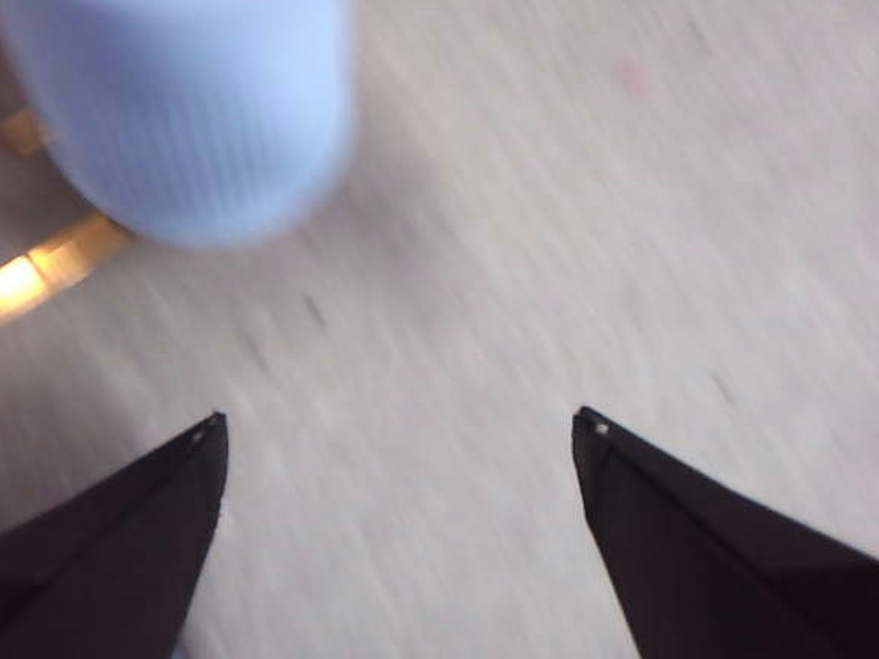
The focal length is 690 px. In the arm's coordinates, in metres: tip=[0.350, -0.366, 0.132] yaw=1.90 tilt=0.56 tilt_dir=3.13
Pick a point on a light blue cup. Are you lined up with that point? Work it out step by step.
Light blue cup: pixel (181, 54)
Where the gripper would land: (333, 423)
Offset right in the image ≈ -0.041 m
Offset up in the image ≈ 0.064 m
Image right, in the arm's axes = (cos(yaw), sin(yaw)) = (cos(1.90), sin(1.90)) = (-0.323, 0.946)
Image up, in the arm's axes = (-sin(yaw), cos(yaw)) = (-0.946, -0.323)
Move = offset right × image right + offset up × image up = -0.041 × (-0.323, 0.946) + 0.064 × (-0.946, -0.323) = (-0.047, -0.059) m
Goal = tip + move = (0.350, -0.366) + (-0.047, -0.059) = (0.303, -0.425) m
Distance to move = √((-0.047)² + (-0.059)²) = 0.075 m
Lined up (within 0.02 m)? 0.075 ≥ 0.02, so no
